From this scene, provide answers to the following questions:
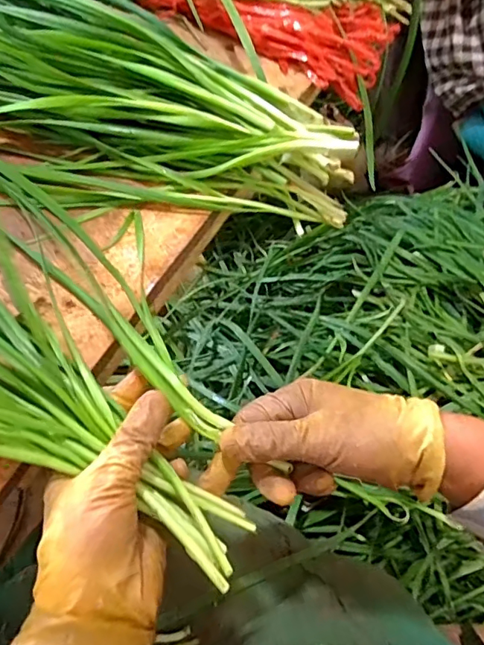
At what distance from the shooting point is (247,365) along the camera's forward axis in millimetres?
601

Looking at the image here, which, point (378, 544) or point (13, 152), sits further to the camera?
point (378, 544)

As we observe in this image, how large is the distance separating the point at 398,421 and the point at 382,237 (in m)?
0.420

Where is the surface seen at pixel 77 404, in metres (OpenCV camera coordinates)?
(-0.098, 0.049, 0.293)

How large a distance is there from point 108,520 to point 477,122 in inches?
30.11

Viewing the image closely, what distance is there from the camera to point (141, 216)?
364 mm

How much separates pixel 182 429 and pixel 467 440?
0.545 feet

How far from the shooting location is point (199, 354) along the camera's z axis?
2.167 feet

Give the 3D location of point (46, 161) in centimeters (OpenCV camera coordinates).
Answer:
(-15.2, -12.5, 38.3)

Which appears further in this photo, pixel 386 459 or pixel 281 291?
pixel 281 291

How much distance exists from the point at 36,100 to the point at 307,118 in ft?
0.674

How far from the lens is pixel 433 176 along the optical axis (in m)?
0.905

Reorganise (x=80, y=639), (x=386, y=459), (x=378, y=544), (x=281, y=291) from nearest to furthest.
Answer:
(x=80, y=639)
(x=386, y=459)
(x=378, y=544)
(x=281, y=291)

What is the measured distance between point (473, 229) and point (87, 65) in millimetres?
520

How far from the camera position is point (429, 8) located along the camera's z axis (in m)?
0.726

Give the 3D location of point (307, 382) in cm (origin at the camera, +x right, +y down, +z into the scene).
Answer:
(4.1, 3.7, 30.7)

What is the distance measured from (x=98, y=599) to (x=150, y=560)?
0.138 feet

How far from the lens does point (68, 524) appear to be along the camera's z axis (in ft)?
0.787

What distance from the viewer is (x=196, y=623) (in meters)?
0.361

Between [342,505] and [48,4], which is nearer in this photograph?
[48,4]

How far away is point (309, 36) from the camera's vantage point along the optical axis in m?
0.419

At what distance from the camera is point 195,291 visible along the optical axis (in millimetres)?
739

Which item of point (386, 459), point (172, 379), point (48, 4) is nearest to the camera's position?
point (386, 459)
